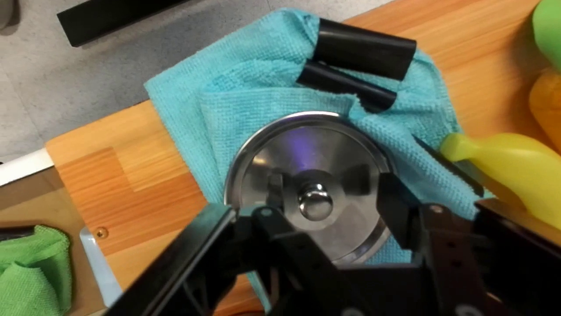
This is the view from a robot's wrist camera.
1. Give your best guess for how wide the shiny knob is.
1.8 centimetres
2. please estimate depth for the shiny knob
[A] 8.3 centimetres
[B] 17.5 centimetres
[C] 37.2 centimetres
[B] 17.5 centimetres
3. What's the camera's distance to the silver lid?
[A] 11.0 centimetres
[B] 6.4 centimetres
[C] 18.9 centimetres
[C] 18.9 centimetres
